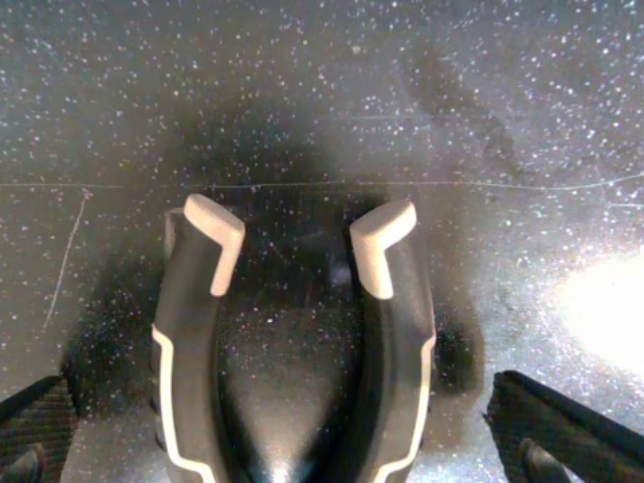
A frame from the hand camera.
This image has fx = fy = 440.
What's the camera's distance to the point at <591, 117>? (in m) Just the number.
0.099

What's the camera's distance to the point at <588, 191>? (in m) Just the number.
0.103

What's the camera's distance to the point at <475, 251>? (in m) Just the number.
0.101

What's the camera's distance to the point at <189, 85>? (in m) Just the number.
0.083

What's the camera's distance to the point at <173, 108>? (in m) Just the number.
0.083

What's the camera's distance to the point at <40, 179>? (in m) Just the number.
0.081

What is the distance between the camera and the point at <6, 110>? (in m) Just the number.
0.078

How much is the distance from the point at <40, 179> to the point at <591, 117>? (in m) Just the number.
0.116

